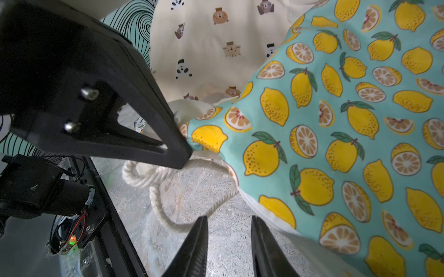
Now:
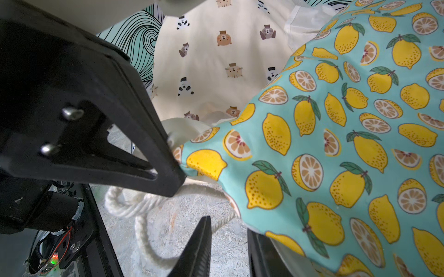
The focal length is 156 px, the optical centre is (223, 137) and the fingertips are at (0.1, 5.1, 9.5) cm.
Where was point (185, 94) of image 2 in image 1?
[183, 76]
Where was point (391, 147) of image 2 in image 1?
[383, 115]
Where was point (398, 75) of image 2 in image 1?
[401, 39]
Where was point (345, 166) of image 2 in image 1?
[335, 135]
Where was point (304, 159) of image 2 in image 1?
[300, 130]
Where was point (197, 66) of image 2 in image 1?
[194, 48]
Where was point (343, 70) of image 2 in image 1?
[342, 38]
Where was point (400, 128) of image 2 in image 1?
[395, 96]
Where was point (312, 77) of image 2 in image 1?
[309, 49]
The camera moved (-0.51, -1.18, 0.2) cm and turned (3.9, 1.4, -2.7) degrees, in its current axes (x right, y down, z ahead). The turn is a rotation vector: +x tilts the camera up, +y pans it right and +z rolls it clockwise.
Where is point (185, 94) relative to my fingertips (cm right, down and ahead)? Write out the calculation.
In image 1: (183, 76)
Lens distortion: small
Corrected for the turn = (183, 76) rotated by (-3.9, -1.4, 2.7) degrees = (183, 86)
Shift in y = 86 - 94 = -8 px, too small to triangulate
Estimated depth ≈ 27.7 cm
Right of the camera ≈ -6.6 cm
Down from the camera ≈ -7.3 cm
Offset = (right, down, depth) - fingertips = (-6.6, -7.3, 27.7) - (0.1, 5.1, 9.5) = (-6.7, -12.4, 18.2) cm
Would closing now pinch that exact spot? no
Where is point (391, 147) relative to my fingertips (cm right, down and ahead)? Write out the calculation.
In image 1: (383, 115)
Lens distortion: small, but non-square pixels can throw off triangulation
Estimated depth ≈ 12.0 cm
Right of the camera = (x - centre x) * depth / focal length = (391 - 223) * 12.0 / 156 = 12.9 cm
Down from the camera = (y - centre y) * depth / focal length = (147 - 137) * 12.0 / 156 = 0.8 cm
Offset = (right, down, depth) - fingertips = (12.9, 0.8, 12.0) - (0.1, 5.1, 9.5) = (12.8, -4.3, 2.5) cm
Would closing now pinch that exact spot? no
